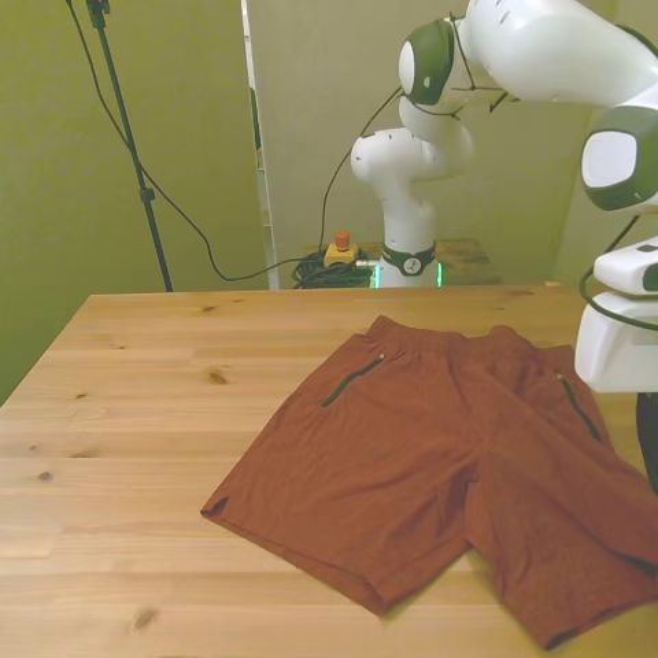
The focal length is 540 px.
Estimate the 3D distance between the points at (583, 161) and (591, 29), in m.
0.18
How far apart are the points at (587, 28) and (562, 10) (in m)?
0.03
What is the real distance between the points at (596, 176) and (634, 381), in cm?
17.5
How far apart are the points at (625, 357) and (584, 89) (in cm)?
33.5
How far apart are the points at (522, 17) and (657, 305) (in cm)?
36.0
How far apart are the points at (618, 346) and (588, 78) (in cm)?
33.1
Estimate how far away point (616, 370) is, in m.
0.41
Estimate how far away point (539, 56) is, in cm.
57.3
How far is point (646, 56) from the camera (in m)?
0.55
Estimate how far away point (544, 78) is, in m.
0.59
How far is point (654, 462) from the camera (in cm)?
43.8
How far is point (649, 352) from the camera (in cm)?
40.8
